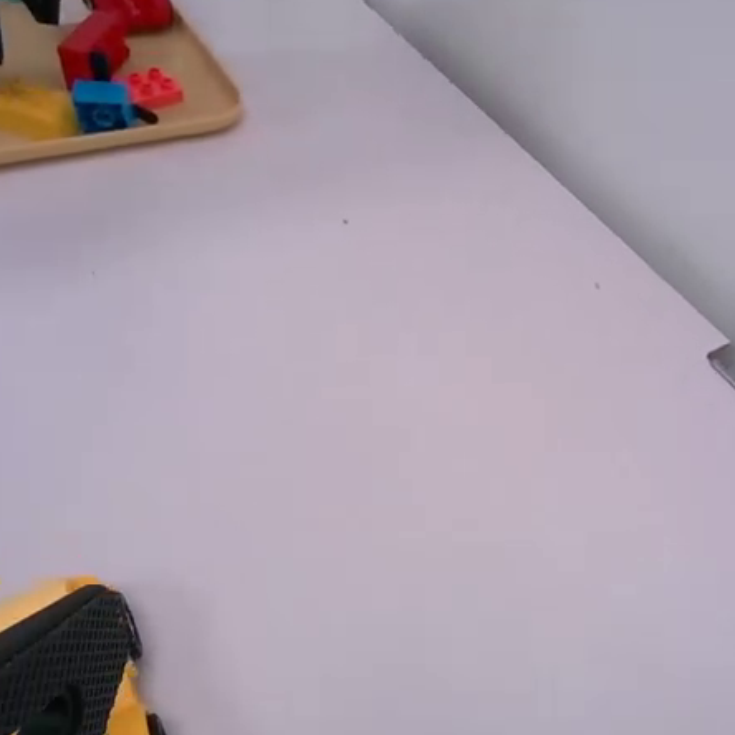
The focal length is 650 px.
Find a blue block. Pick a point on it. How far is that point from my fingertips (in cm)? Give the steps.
Where the fingertips would meet: pixel (432, 618), depth ≈ 9.5 cm
Blue block: pixel (103, 106), depth ≈ 41.8 cm
Forward = object depth − fingertip depth = 41.8 − 9.5 = 32.3 cm
Right of the fingertips ≈ -21.1 cm
Down from the fingertips ≈ -21.2 cm
Total distance = √(forward² + right² + down²) = √(32.3² + (-21.1)² + (-21.2)²) = 44.0 cm
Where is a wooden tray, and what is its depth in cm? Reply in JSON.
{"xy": [211, 108], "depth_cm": 48.1}
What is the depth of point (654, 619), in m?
0.297
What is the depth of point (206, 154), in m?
0.453
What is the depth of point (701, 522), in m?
0.335
